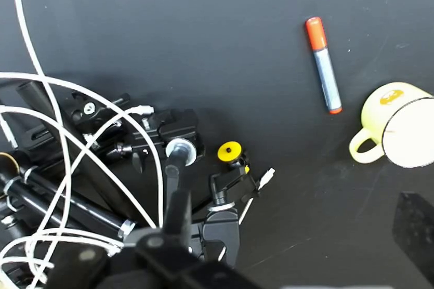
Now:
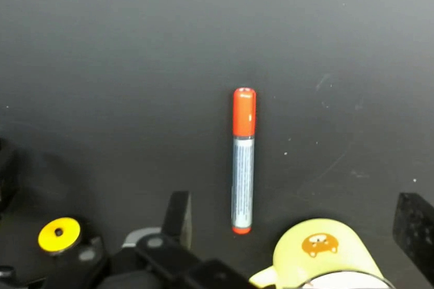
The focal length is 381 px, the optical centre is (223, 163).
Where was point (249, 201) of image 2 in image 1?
[335, 90]
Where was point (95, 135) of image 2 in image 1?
[227, 85]
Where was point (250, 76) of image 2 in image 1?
[313, 9]
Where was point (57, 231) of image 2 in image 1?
[228, 149]
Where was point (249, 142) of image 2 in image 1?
[324, 51]
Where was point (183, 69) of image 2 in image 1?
[269, 21]
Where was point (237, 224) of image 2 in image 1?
[332, 107]
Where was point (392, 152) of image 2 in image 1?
[420, 21]
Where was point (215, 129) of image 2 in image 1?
[300, 52]
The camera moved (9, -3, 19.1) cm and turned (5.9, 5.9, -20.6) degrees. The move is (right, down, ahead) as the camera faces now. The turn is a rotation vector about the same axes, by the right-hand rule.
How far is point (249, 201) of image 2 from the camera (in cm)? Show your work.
In image 1: (335, 90)
Lens distortion: small
Without the rotation = (335, 90) rotated by (-5.9, -5.9, 20.6) degrees = (304, 166)
Shift in x = 304 − 249 = 55 px
Pixels from centre = 304 − 223 = 81 px
Depth = (focal length × move right − pixels from centre × move ahead) / shift = (381 × 9 − 81 × 19.1) / 55 = (3429 − 1547.1) / 55 = 1881.9 / 55 = 34.2 cm
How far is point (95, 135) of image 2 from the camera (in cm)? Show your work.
In image 1: (227, 85)
Lens distortion: small
Without the rotation = (227, 85) rotated by (-5.9, -5.9, 20.6) degrees = (209, 124)
Shift in x = 209 − 95 = 114 px
Pixels from centre = 209 − 223 = -14 px
Depth = (focal length × move right − pixels from centre × move ahead) / shift = (381 × 9 − (-14) × 19.1) / 114 = (3429 − (-267.4)) / 114 = 3696.4 / 114 = 32.4 cm
